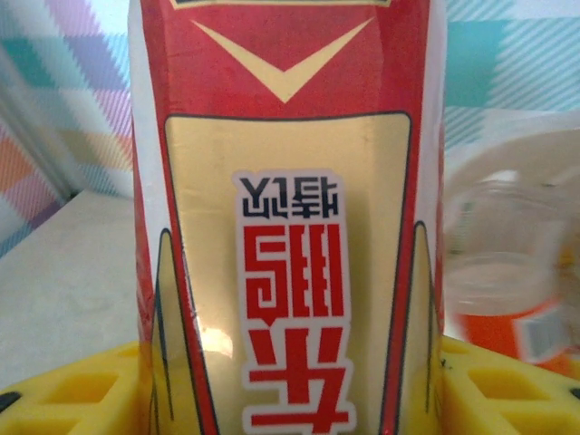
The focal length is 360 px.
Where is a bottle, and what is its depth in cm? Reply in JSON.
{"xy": [288, 117], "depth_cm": 6.0}
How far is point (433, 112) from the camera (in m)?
0.07
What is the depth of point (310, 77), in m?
0.06
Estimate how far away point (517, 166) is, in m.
0.27
